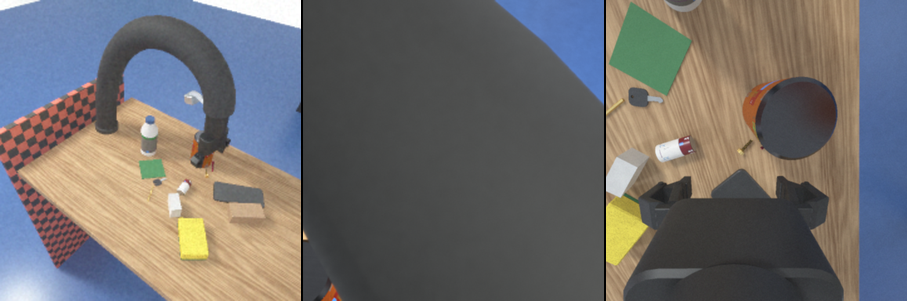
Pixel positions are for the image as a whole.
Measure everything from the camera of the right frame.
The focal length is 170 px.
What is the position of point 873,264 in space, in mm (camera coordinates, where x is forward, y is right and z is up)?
(1810, 1077, -1067)

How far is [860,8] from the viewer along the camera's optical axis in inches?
40.12

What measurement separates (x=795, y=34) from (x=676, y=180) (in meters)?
0.273

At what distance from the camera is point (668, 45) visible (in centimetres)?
19.6

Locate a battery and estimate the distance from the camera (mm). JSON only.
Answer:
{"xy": [675, 148], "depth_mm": 219}

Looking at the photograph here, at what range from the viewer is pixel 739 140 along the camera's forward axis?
260 mm

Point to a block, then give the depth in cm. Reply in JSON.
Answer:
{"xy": [624, 172], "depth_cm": 20.3}

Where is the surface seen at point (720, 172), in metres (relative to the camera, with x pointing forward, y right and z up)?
(0.271, -0.062, -0.035)

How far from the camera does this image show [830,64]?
0.819ft

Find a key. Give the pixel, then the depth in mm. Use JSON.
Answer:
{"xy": [641, 97], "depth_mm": 208}

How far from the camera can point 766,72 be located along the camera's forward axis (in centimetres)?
23.4

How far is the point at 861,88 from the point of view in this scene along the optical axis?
118.7 cm

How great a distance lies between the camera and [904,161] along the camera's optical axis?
4.768ft

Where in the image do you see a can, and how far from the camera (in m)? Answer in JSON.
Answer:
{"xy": [791, 116], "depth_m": 0.148}

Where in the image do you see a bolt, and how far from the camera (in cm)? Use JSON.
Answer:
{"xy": [744, 148], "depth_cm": 25.7}

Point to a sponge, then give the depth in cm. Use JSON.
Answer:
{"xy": [615, 230], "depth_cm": 23.4}

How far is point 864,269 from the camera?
1.811m
